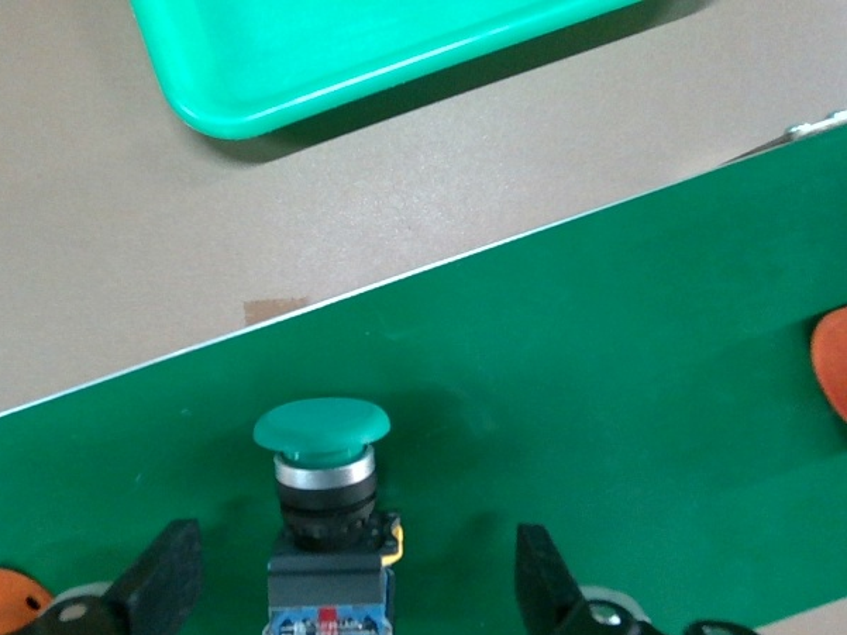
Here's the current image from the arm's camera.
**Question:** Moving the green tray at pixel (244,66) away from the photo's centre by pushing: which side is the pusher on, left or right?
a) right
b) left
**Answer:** a

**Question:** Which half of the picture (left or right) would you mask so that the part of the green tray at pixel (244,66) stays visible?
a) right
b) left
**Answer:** a

